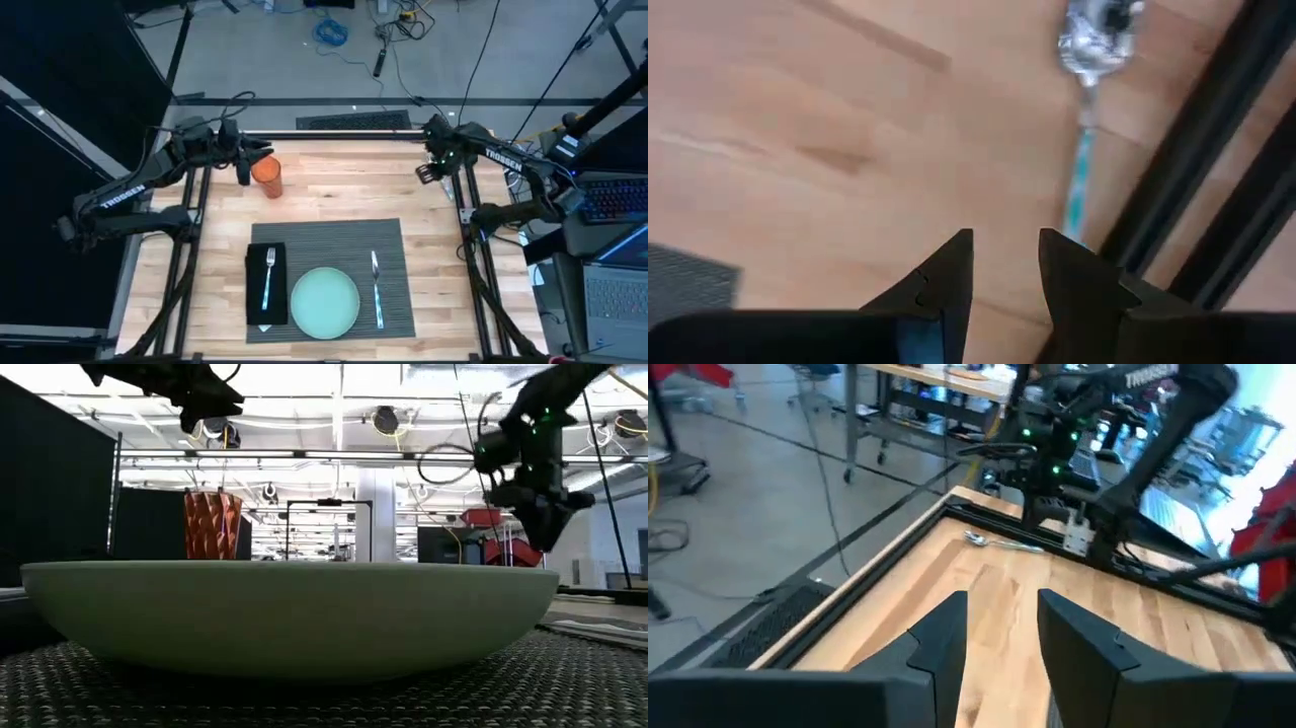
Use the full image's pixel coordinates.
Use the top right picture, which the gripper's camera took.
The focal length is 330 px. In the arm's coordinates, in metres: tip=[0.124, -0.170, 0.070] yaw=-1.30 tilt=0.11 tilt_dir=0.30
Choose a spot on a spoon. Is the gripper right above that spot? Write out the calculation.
Spoon: at (1083, 120)
Where the gripper would land: (991, 180)
Gap right in the image ≈ 0.052 m
Gap up in the image ≈ 0.033 m
Image right, in the arm's axes = (cos(yaw), sin(yaw)) = (cos(-1.30), sin(-1.30)) = (0.267, -0.964)
Image up, in the arm's axes = (-sin(yaw), cos(yaw)) = (0.964, 0.267)
Move = gap right · image right + gap up · image up = 0.052 · (0.267, -0.964) + 0.033 · (0.964, 0.267) = (0.046, -0.041) m
Goal = tip + move = (0.124, -0.170) + (0.046, -0.041) = (0.170, -0.211) m
Length of the move = √(0.046² + (-0.041)²) = 0.062 m
Lined up (within 0.02 m)? 0.062 ≥ 0.02, so no
